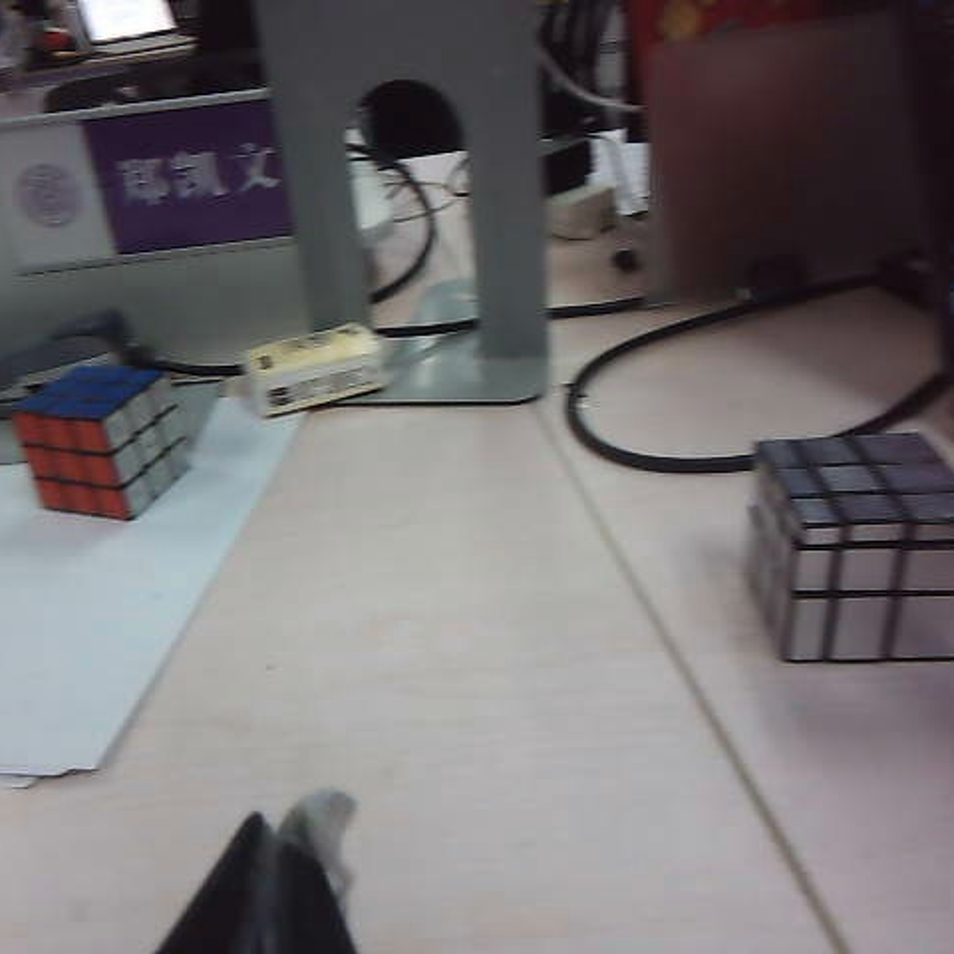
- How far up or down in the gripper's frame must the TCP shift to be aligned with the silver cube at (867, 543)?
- Down: 0.081 m
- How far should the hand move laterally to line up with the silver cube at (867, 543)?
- Right: 0.161 m
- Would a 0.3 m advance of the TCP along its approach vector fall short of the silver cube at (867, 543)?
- No
